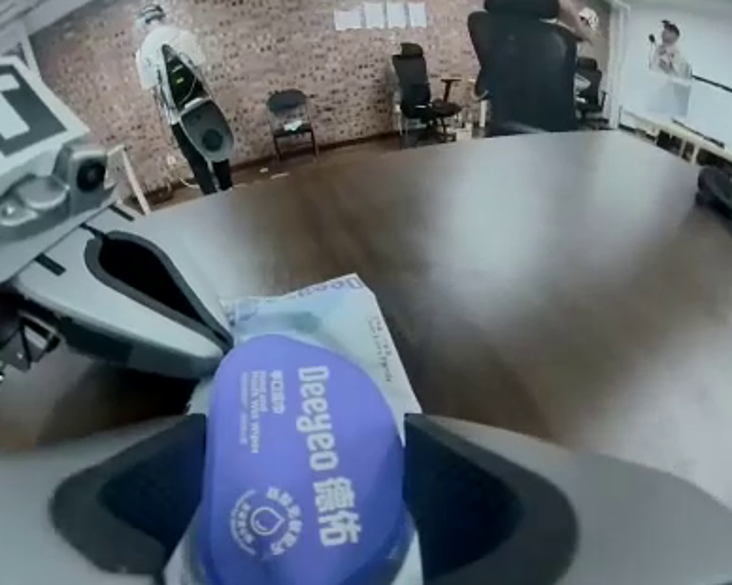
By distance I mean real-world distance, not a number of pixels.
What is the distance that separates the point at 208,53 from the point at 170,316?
3.562 meters

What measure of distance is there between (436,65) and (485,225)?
4136 mm

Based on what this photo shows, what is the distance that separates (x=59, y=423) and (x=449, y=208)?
1.308 ft

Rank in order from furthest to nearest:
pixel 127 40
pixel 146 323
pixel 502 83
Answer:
pixel 127 40 → pixel 502 83 → pixel 146 323

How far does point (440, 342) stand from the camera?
176mm

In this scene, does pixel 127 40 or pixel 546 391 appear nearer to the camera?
pixel 546 391

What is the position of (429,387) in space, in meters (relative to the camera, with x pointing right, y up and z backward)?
(0.035, -0.051, -0.154)

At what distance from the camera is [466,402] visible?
0.480 feet

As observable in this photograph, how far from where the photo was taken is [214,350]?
12.1 centimetres

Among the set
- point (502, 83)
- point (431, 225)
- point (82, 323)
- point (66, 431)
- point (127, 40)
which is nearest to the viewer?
point (82, 323)

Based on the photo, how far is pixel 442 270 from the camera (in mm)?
224

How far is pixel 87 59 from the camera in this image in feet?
4.914

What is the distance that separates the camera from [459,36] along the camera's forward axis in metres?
2.958

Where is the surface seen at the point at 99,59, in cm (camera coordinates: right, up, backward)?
(-263.9, 249.5, -156.7)

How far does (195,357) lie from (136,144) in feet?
12.343

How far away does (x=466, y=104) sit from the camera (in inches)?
140.70

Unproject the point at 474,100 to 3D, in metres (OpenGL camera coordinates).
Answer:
(1.641, 2.633, -3.550)

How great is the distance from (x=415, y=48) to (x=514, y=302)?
375.0 cm

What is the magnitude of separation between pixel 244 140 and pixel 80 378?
351.4 cm

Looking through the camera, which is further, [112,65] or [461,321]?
[112,65]

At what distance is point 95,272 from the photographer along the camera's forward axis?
9.0 centimetres

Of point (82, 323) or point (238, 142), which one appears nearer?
point (82, 323)

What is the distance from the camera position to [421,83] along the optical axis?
9.543 feet
